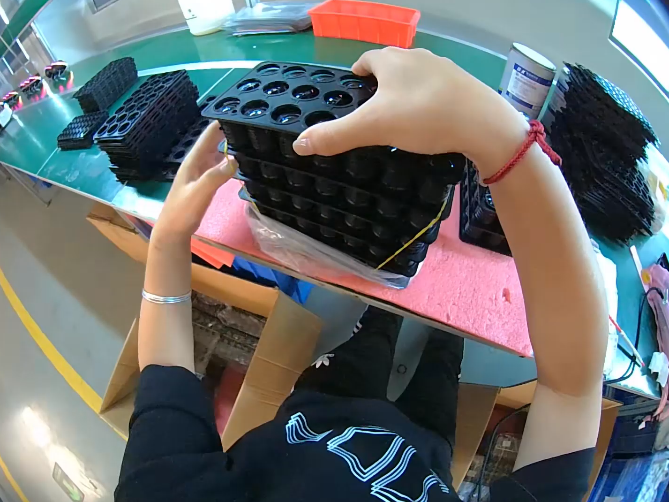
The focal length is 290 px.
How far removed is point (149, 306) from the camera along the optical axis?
0.281 m

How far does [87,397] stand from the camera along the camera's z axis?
2.752ft

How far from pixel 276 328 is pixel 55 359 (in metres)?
1.192

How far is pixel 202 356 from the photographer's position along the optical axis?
2.957 feet

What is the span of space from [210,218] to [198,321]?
2.459ft

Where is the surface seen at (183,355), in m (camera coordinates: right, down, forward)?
(-0.173, 0.122, 0.287)

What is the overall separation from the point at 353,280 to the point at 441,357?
2.044 ft

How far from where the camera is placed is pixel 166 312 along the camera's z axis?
0.287m

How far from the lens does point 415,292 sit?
1.018ft

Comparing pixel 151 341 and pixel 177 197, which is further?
pixel 151 341

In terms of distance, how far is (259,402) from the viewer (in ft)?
2.179

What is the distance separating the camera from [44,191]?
1289 mm

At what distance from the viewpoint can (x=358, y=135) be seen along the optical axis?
5.92 inches

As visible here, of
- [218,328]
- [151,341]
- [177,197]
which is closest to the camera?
[177,197]

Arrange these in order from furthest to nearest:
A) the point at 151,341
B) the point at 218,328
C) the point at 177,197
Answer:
the point at 218,328 > the point at 151,341 > the point at 177,197

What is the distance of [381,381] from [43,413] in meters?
1.696

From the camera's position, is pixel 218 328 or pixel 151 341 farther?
pixel 218 328

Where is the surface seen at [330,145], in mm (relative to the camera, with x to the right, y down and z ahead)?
(-1, -60, 159)

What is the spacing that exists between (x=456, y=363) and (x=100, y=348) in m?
1.855

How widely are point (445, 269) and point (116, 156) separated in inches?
20.71

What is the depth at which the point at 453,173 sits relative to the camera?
16.6cm

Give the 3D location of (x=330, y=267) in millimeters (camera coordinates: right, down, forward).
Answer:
(-4, 18, 312)
